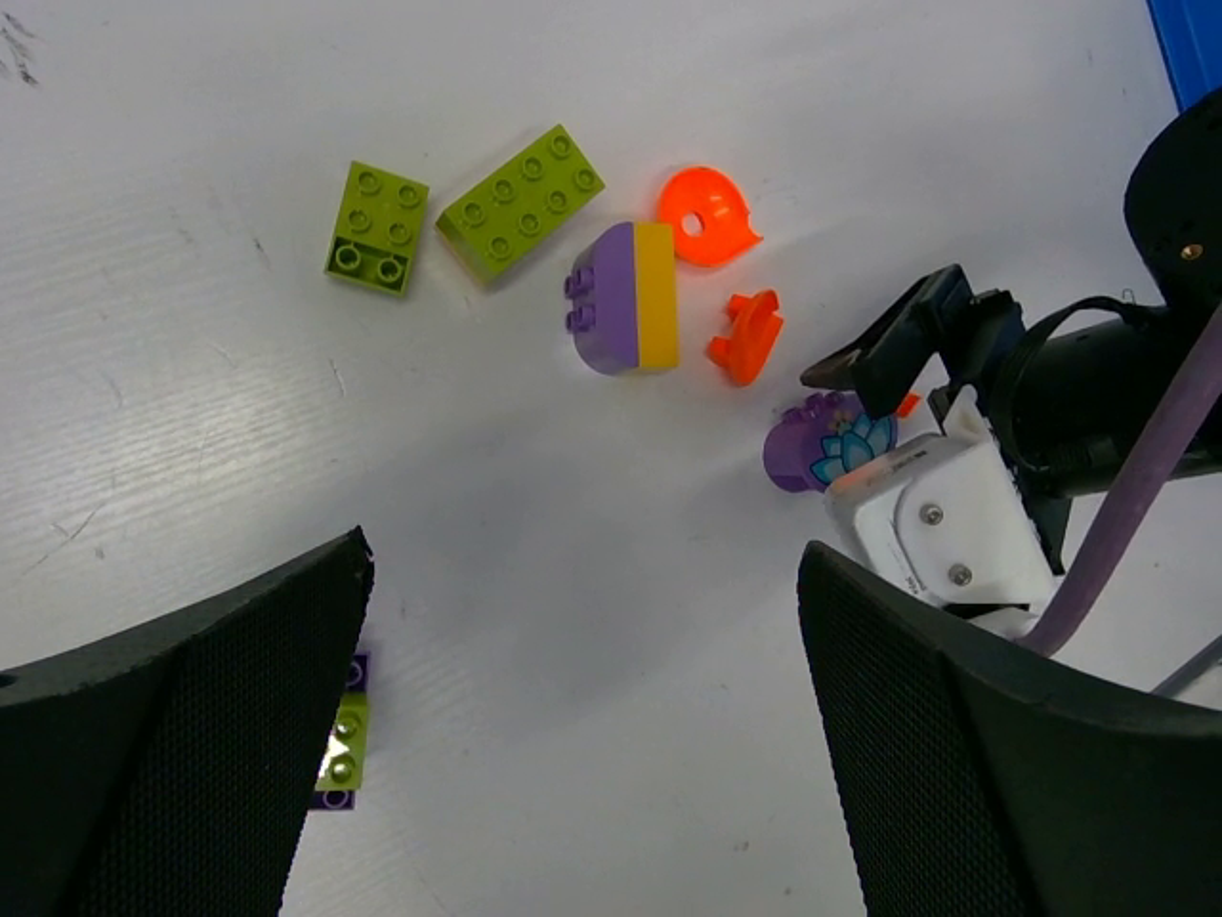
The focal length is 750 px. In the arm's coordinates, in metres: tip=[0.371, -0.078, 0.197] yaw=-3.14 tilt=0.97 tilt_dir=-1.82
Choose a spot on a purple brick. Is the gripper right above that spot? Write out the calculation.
Purple brick: at (600, 287)
Where the gripper would land: (449, 519)
Gap right in the picture ≈ 0.057 m
Gap up in the picture ≈ 0.101 m
Picture right, in the arm's axes = (cos(yaw), sin(yaw)) = (cos(-3.14), sin(-3.14)) = (-1.000, -0.002)
Picture up, in the arm's axes = (-sin(yaw), cos(yaw)) = (0.002, -1.000)
Move = gap right * picture right + gap up * picture up = 0.057 * (-1.000, -0.002) + 0.101 * (0.002, -1.000) = (-0.057, -0.101) m
New position = tip + move = (0.371, -0.078) + (-0.057, -0.101) = (0.314, -0.179) m
Distance to move = sqrt((-0.057)^2 + (-0.101)^2) = 0.116 m
Lined up (within 0.02 m)? 0.116 >= 0.02, so no
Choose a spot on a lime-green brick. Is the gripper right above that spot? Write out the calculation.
Lime-green brick: at (520, 205)
Where the gripper would land: (449, 519)
Gap right in the picture ≈ 0.018 m
Gap up in the picture ≈ 0.127 m
Picture right, in the arm's axes = (cos(yaw), sin(yaw)) = (cos(-3.14), sin(-3.14)) = (-1.000, -0.002)
Picture up, in the arm's axes = (-sin(yaw), cos(yaw)) = (0.002, -1.000)
Move = gap right * picture right + gap up * picture up = 0.018 * (-1.000, -0.002) + 0.127 * (0.002, -1.000) = (-0.018, -0.127) m
New position = tip + move = (0.371, -0.078) + (-0.018, -0.127) = (0.353, -0.205) m
Distance to move = sqrt((-0.018)^2 + (-0.127)^2) = 0.128 m
Lined up (within 0.02 m)? 0.128 >= 0.02, so no
